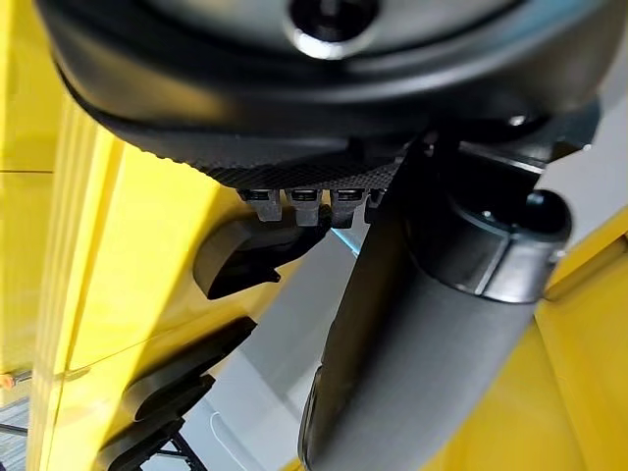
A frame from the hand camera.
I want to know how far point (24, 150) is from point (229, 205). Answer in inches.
17.9 inches
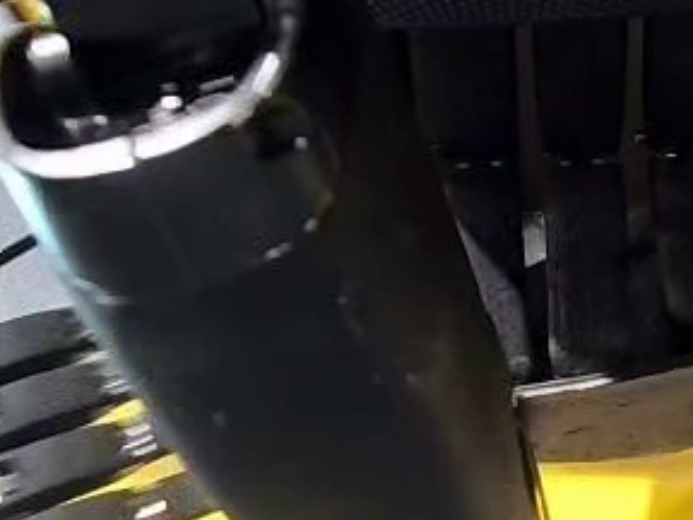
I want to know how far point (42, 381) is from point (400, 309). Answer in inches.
8.3 inches
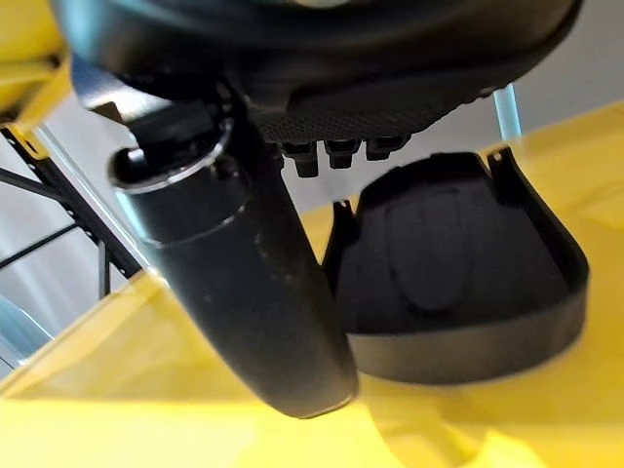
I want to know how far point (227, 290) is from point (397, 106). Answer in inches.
2.1 inches
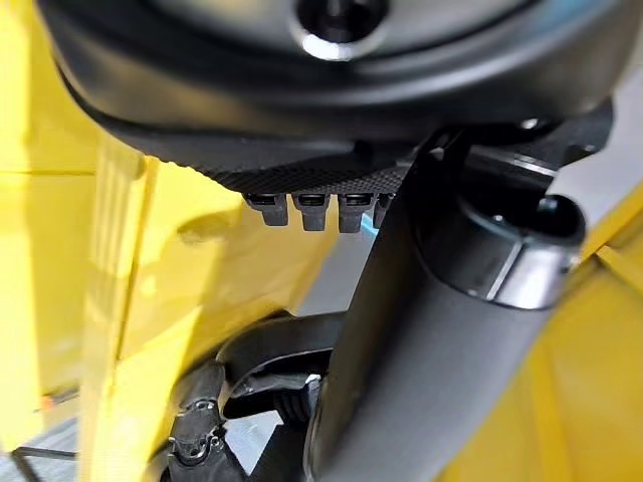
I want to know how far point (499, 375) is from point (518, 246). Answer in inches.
1.0 inches
